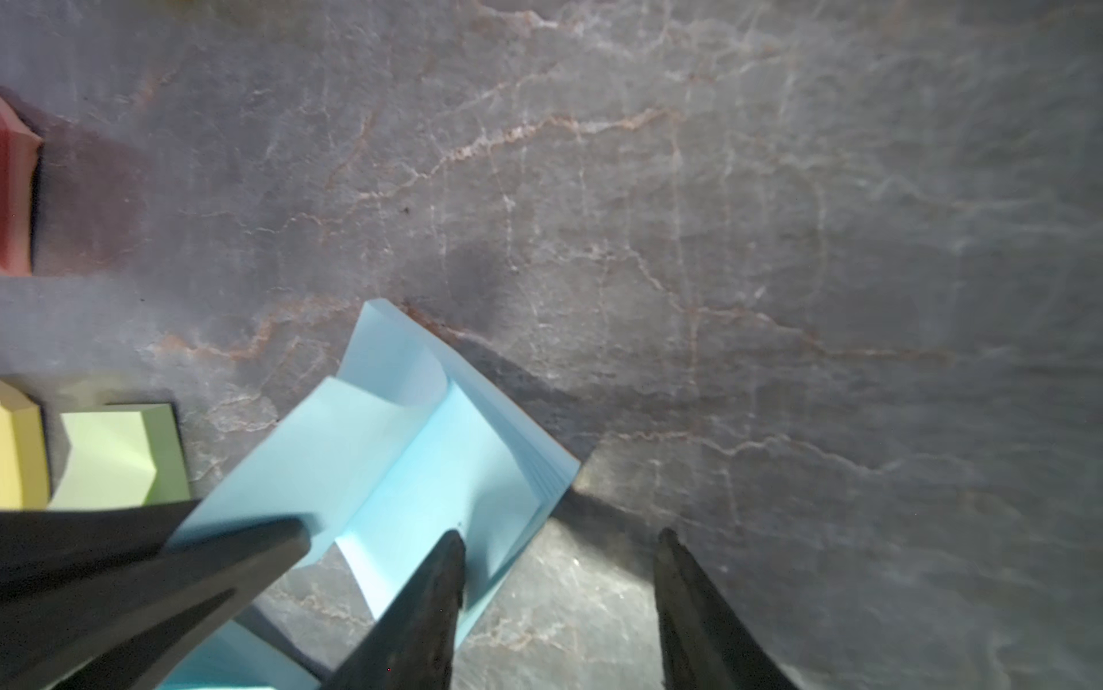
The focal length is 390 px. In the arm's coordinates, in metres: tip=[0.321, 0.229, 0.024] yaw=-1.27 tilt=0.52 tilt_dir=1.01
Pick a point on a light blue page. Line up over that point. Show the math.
Light blue page: at (454, 485)
Where the gripper would land: (573, 526)
Gap right in the picture ≈ -0.037 m
Gap up in the picture ≈ 0.007 m
Picture right, in the arm's axes = (cos(yaw), sin(yaw)) = (cos(-1.27), sin(-1.27)) = (0.296, -0.955)
Picture up, in the arm's axes = (-sin(yaw), cos(yaw)) = (0.955, 0.296)
Move = gap right * picture right + gap up * picture up = -0.037 * (0.296, -0.955) + 0.007 * (0.955, 0.296) = (-0.004, 0.037) m
New position = tip + move = (0.321, 0.229) + (-0.004, 0.037) = (0.317, 0.266) m
Length of the move = sqrt((-0.004)^2 + 0.037^2) = 0.037 m
Lined up before the move (within 0.02 m)? 0.037 >= 0.02, so no
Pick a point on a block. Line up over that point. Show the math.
Block: at (124, 468)
Where the gripper would land: (573, 526)
Gap right in the picture ≈ -0.211 m
Gap up in the picture ≈ -0.012 m (measured in the arm's xy plane; from this camera angle, the point appears above the landing spot)
Picture right, in the arm's axes = (cos(yaw), sin(yaw)) = (cos(-1.27), sin(-1.27)) = (0.296, -0.955)
Picture up, in the arm's axes = (-sin(yaw), cos(yaw)) = (0.955, 0.296)
Move = gap right * picture right + gap up * picture up = -0.211 * (0.296, -0.955) + (-0.012) * (0.955, 0.296) = (-0.074, 0.198) m
New position = tip + move = (0.321, 0.229) + (-0.074, 0.198) = (0.247, 0.427) m
Length of the move = sqrt((-0.074)^2 + 0.198^2) = 0.211 m
Lined up before the move (within 0.02 m)? 0.211 >= 0.02, so no
